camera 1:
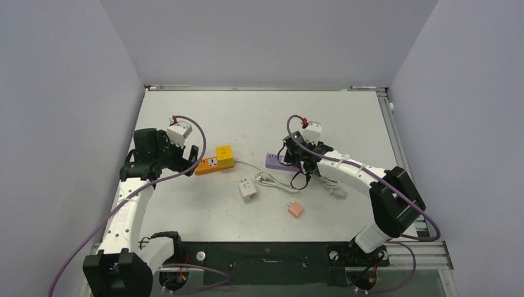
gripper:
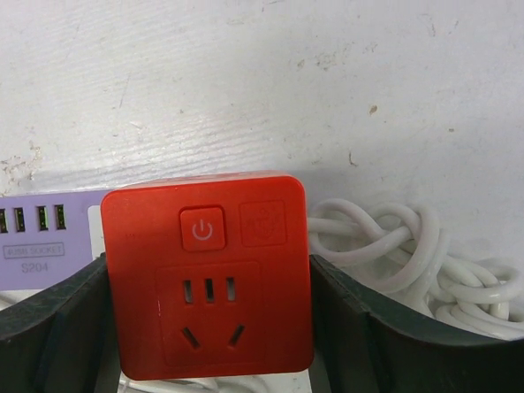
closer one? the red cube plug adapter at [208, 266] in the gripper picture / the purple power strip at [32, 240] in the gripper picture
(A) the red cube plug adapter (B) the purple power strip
A
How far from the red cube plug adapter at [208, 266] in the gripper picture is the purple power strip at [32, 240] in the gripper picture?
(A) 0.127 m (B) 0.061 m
A
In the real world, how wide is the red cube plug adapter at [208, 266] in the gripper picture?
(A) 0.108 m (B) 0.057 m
B
